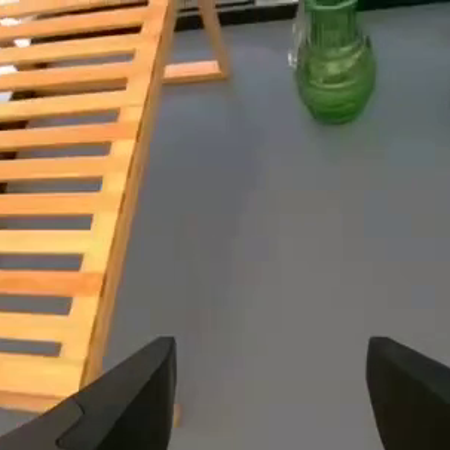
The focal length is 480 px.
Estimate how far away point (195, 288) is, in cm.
44.4
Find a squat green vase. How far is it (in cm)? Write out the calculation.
Position in the image: (334, 73)
Edge pixels: (297, 61), (373, 61)
Span in pixels = 373 − 297 = 76 px
Actual span ≈ 6.7 cm
Depth = focal length × actual span / span in pixels = 480 × 6.7 / 76 = 42.3 cm
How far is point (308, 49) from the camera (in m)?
0.419
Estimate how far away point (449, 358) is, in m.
0.371
